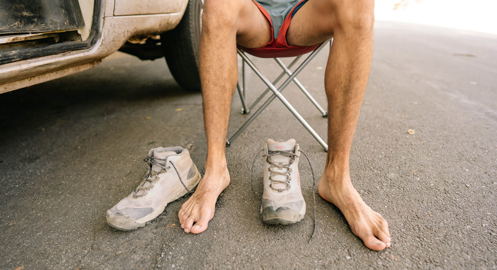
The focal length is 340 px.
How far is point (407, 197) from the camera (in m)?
0.904
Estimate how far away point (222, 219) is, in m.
0.851
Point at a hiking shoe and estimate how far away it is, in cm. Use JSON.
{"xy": [156, 188], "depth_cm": 87.8}
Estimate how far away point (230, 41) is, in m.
0.875
